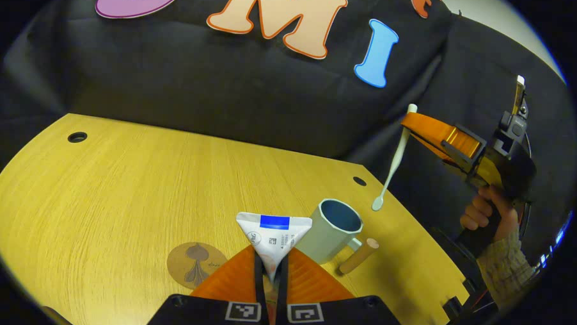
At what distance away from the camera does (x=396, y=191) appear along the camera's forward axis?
90.6 cm

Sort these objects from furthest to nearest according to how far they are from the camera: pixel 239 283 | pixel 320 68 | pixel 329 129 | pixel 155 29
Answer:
pixel 329 129
pixel 320 68
pixel 155 29
pixel 239 283

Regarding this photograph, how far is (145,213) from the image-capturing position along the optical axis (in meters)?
0.241

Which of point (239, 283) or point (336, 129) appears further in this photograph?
point (336, 129)

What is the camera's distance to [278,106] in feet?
1.900

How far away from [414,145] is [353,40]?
1.989ft

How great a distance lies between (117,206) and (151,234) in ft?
0.266

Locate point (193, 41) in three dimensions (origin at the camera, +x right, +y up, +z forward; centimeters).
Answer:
(-22.5, 33.7, 37.9)

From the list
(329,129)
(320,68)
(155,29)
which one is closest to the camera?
(155,29)

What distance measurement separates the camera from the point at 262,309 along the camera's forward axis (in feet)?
0.208

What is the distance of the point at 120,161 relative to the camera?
0.308m

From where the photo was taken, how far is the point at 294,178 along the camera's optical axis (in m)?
0.538

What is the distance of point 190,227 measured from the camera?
0.264 meters

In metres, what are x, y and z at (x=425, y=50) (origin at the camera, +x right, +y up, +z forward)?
(0.602, 0.546, 0.609)

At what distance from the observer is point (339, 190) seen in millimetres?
575

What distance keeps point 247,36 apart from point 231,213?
1.532 feet

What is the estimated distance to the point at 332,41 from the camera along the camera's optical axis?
19.38 inches

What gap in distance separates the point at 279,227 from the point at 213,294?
0.207 ft

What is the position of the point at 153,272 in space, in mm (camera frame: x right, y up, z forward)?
(-159, -150, 171)

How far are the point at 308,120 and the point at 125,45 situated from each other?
60.0cm

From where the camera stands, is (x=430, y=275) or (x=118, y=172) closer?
(x=118, y=172)

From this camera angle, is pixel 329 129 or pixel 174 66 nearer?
pixel 174 66

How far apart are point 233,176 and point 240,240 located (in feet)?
0.624
